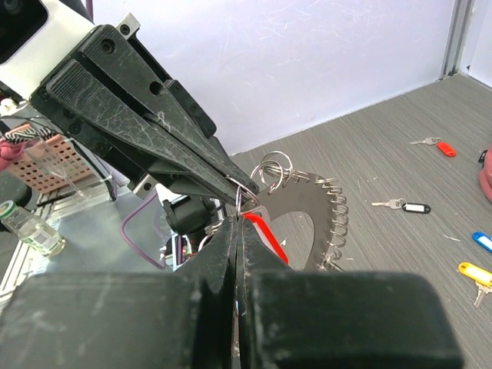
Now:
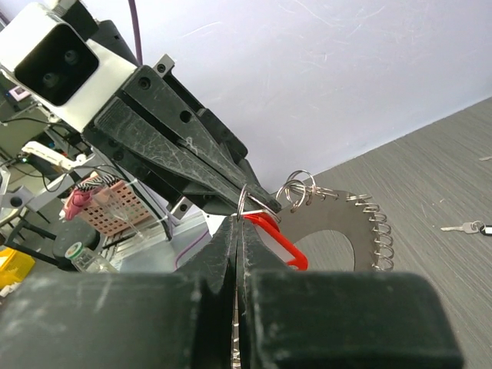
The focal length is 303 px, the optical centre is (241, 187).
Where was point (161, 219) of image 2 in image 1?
[104, 178]
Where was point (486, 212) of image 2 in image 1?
[409, 191]
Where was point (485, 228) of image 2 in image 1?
[406, 205]
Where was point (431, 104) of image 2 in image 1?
[377, 86]
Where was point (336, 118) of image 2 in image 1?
[289, 90]
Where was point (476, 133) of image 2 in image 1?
[410, 118]
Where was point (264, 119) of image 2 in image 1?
[218, 83]
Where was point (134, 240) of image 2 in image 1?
[73, 198]
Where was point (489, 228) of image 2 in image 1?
[409, 205]
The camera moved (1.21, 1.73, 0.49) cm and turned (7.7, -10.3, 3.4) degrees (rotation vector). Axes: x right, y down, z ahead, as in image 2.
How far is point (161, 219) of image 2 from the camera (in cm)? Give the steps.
Same point in image 1: (104, 178)
Lens distortion: small
With the camera's turn undone = (104, 178) rotated by (-7.7, 10.3, -3.4) degrees = (166, 224)
Parallax in x = 166 - 161 = 5 px, too small to triangulate
Estimated depth ≈ 88.5 cm
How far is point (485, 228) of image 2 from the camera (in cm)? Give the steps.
Same point in image 1: (406, 205)
Lens distortion: small
With the camera's turn undone = (406, 205) rotated by (-7.7, 10.3, -3.4) degrees = (491, 238)
Parallax in y = 238 - 228 = 10 px
Pixels from centre = 238 - 187 = 51 px
Depth = (focal length × move down - pixels from centre × move ahead) / parallax = (303 × 1.73 - 51 × 0.49) / 10 = (524.19 - 24.99) / 10 = 499.2 / 10 = 49.9 cm
